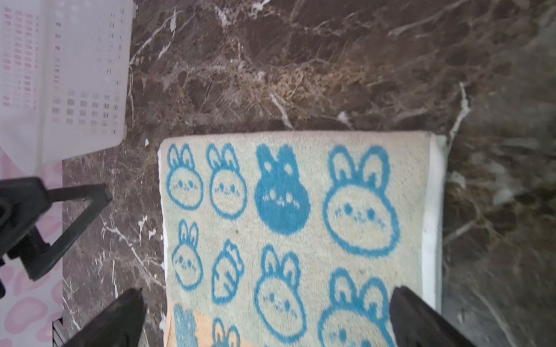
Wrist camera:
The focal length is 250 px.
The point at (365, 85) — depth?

The camera is separated from the point at (365, 85) by 0.163 m.

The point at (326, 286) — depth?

The camera is separated from the point at (326, 286) by 0.183 m.

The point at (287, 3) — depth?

The camera is separated from the point at (287, 3) by 0.191 m.

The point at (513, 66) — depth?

The camera is separated from the point at (513, 66) by 0.123 m.

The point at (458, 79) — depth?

The camera is separated from the point at (458, 79) by 0.136 m.

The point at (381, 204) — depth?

The camera is separated from the point at (381, 204) by 0.157 m.

